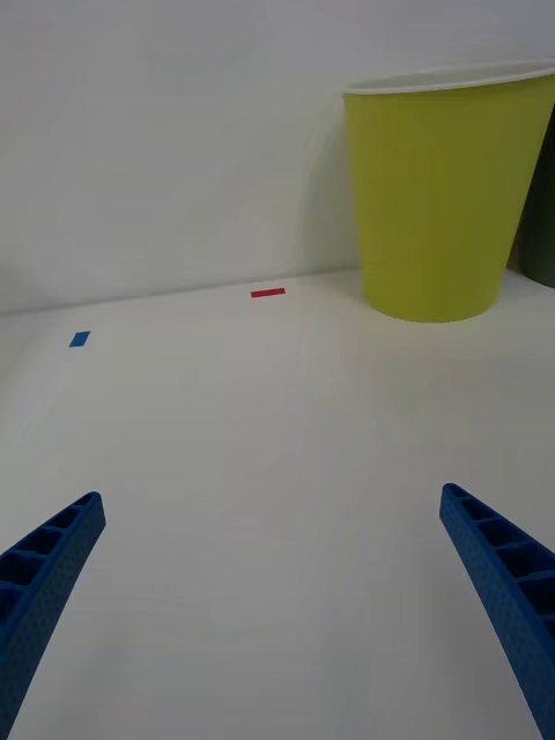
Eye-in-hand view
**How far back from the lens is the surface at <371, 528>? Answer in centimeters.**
29.3 centimeters

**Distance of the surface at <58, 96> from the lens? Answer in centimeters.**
49.5 centimeters

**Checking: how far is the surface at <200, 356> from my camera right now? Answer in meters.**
0.492 meters

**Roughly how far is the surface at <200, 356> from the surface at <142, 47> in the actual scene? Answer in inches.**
13.1 inches

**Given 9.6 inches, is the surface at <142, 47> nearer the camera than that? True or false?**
false

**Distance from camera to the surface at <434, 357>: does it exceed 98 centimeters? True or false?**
false

